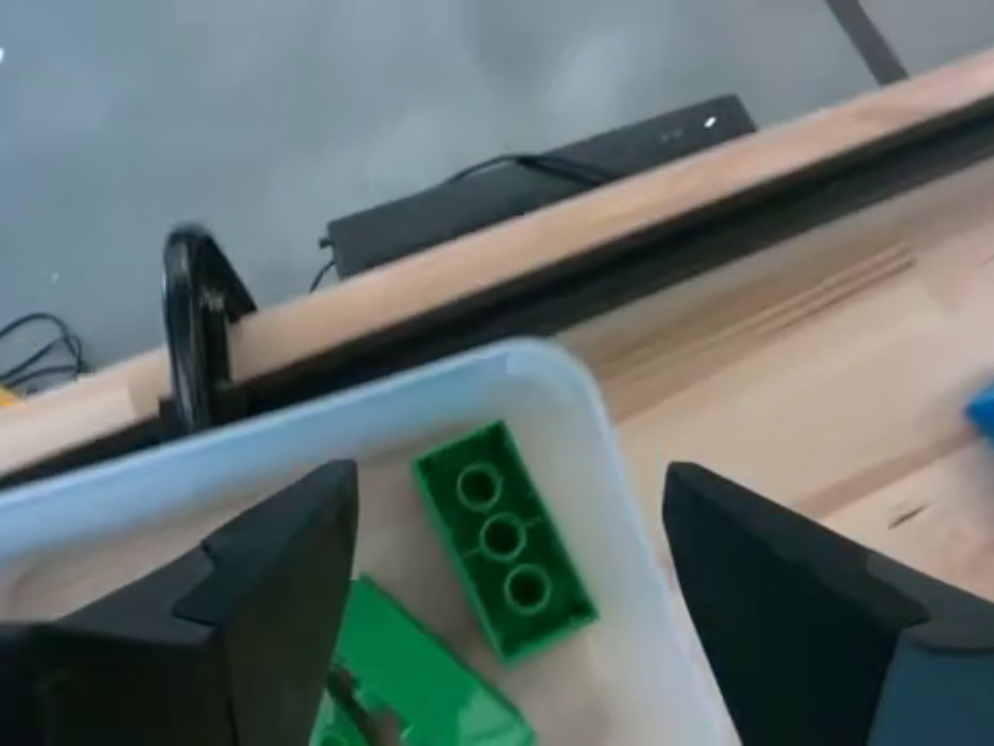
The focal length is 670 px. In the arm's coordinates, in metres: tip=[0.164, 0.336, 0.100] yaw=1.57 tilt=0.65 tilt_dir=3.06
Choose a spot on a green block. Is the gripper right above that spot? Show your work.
Green block: pixel (487, 508)
Spot straight below the gripper: (475, 536)
Gap right in the picture: about 0.004 m
Gap up in the picture: about 0.008 m
Picture right, in the arm's axes = (cos(yaw), sin(yaw)) = (cos(1.57), sin(1.57)) = (0.001, 1.000)
Picture up, in the arm's axes = (-sin(yaw), cos(yaw)) = (-1.000, 0.001)
Move = gap right * picture right + gap up * picture up = 0.004 * (0.001, 1.000) + 0.008 * (-1.000, 0.001) = (-0.008, 0.004) m
New position = tip + move = (0.164, 0.336) + (-0.008, 0.004) = (0.156, 0.340) m
Distance to move = sqrt((-0.008)^2 + 0.004^2) = 0.009 m
Lined up (within 0.02 m)? 0.009 < 0.02, so yes
